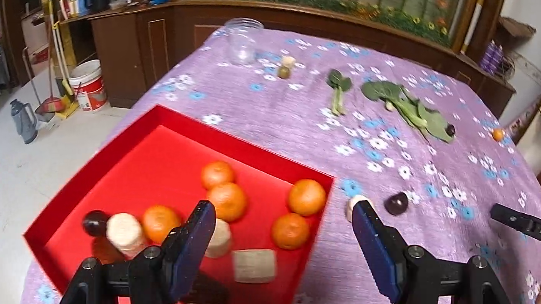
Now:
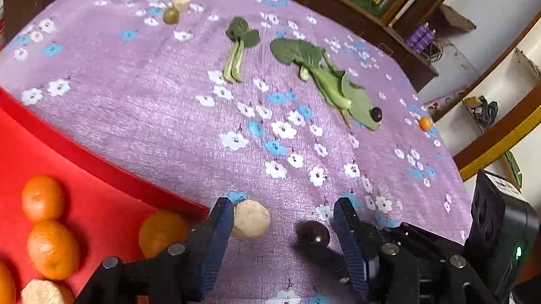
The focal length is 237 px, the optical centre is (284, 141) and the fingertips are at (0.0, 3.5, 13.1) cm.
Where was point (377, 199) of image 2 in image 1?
[453, 190]
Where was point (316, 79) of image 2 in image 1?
[399, 108]
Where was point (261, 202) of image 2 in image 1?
[366, 187]
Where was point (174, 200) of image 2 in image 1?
[316, 174]
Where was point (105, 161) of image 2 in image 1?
[269, 151]
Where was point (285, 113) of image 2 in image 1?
[378, 132]
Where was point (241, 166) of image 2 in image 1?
[351, 165]
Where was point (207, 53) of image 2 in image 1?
[317, 97]
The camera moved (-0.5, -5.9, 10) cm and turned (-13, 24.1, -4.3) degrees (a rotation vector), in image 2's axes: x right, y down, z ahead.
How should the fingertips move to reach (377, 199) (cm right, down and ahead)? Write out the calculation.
Match in image 1: (453, 190)
Lens distortion: too large to triangulate
Depth by eye ≈ 26.9 cm
Right of the camera ≈ 11.4 cm
Down from the camera ≈ 7.1 cm
Offset = (right, down, depth) − fingertips = (11.4, 7.1, 26.9) − (0.0, 3.5, 13.1) = (11.4, 3.6, 13.8) cm
Between the fingers? no
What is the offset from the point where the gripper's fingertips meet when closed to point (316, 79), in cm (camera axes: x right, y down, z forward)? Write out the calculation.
Match in image 1: (399, 108)
Lens distortion: too large to triangulate
Depth by eye ≈ 34.5 cm
Right of the camera ≈ 4.8 cm
Down from the camera ≈ -9.2 cm
Offset = (right, down, depth) − fingertips = (4.8, -9.2, 34.5) − (0.0, 3.5, 13.1) = (4.8, -12.7, 21.4) cm
Between the fingers? no
